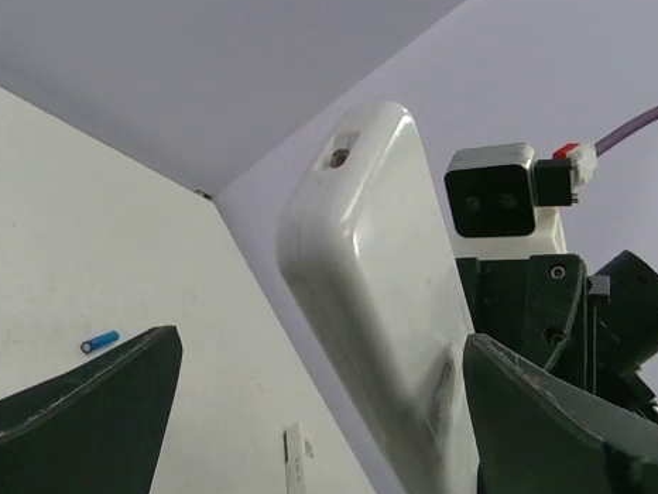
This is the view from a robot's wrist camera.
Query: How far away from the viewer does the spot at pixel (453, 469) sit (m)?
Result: The camera is separated from the spot at pixel (453, 469) by 0.144m.
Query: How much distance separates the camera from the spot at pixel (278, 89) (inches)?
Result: In this image, the depth of the spot at pixel (278, 89) is roughly 35.4in.
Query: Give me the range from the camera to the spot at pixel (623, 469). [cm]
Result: Along the camera's viewing axis, the spot at pixel (623, 469) is 6.3cm out.
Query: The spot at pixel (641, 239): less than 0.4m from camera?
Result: no
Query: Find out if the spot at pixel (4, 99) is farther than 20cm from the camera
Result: yes
